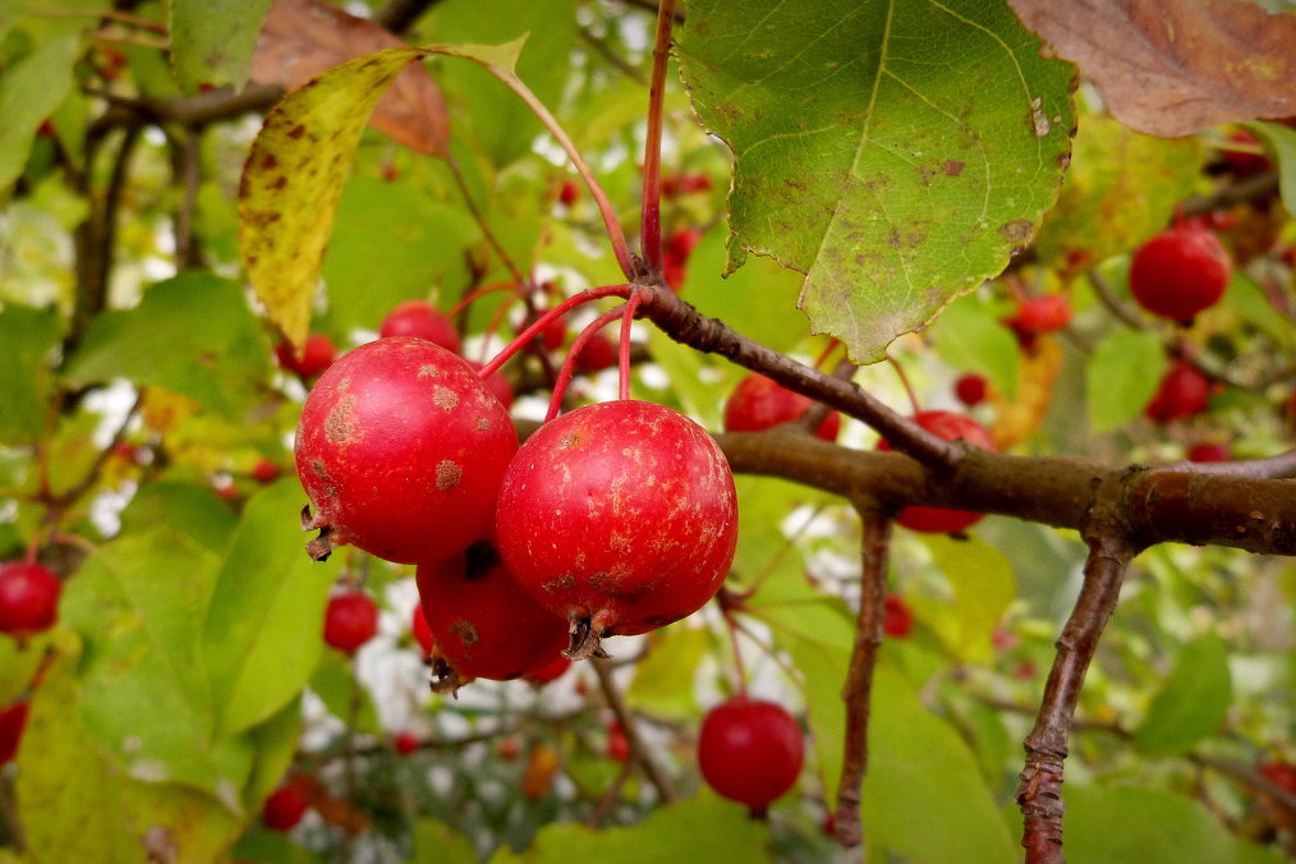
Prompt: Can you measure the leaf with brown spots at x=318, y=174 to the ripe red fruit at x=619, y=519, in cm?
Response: About 7 centimetres, straight-line.

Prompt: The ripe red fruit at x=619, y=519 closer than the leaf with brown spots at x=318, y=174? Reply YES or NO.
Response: YES

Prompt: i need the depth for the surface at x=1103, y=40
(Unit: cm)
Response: I'd say 10 centimetres.

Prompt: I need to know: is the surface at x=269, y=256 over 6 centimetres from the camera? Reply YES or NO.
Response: YES

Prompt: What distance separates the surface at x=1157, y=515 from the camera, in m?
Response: The depth is 0.12 metres.

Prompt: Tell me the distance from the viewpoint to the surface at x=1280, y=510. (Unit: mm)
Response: 106 millimetres or so.

